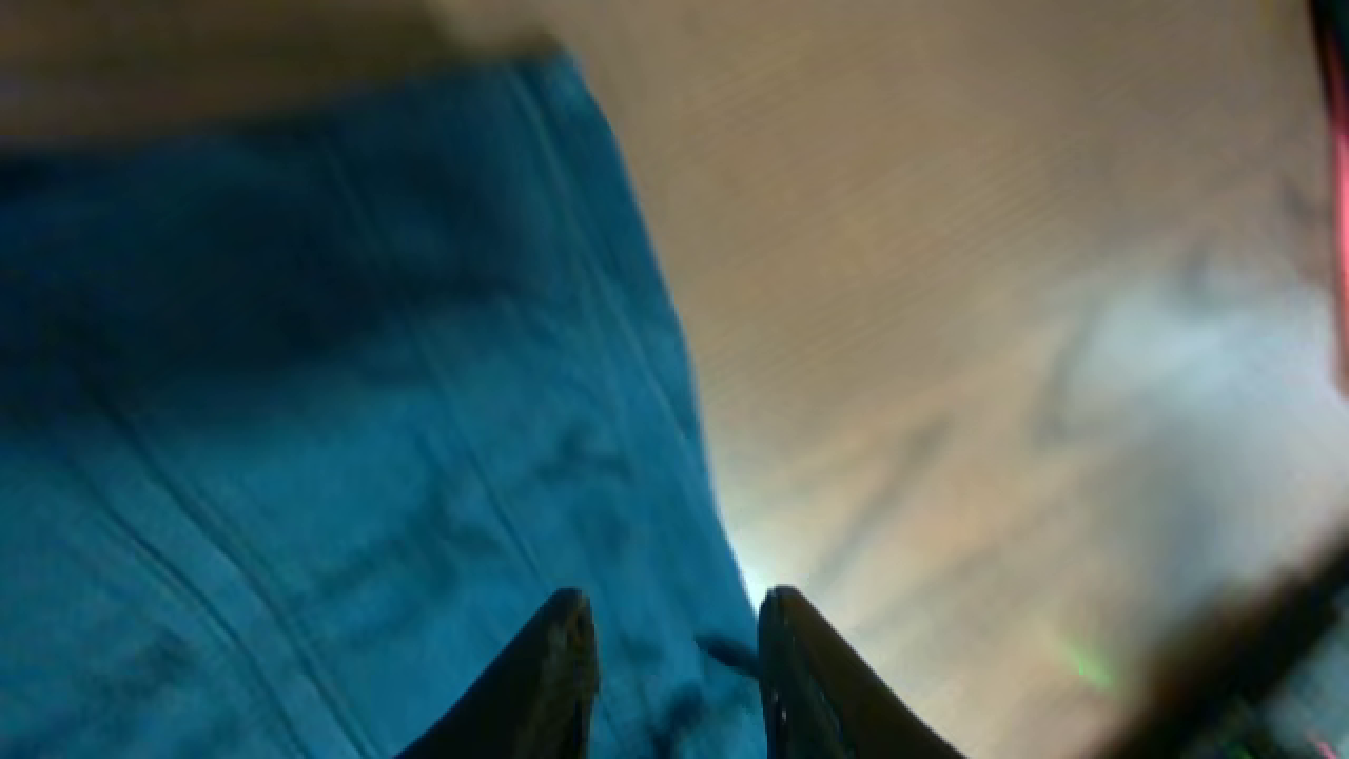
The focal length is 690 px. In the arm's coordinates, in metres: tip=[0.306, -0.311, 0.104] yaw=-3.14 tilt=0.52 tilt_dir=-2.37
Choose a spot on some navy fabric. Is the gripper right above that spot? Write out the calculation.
Navy fabric: pixel (348, 420)
Spot straight below the gripper: (530, 461)
Gap right in the image ≈ -0.046 m
Gap up in the image ≈ 0.014 m
Image right, in the arm's axes = (cos(yaw), sin(yaw)) = (cos(-3.14), sin(-3.14)) = (-1.000, -0.002)
Image up, in the arm's axes = (-sin(yaw), cos(yaw)) = (0.002, -1.000)
Move = gap right × image right + gap up × image up = -0.046 × (-1.000, -0.002) + 0.014 × (0.002, -1.000) = (0.046, -0.014) m
Goal = tip + move = (0.306, -0.311) + (0.046, -0.014) = (0.352, -0.325) m
Length of the move = √(0.046² + (-0.014)²) = 0.048 m
Lined up (within 0.02 m)? 0.048 ≥ 0.02, so no
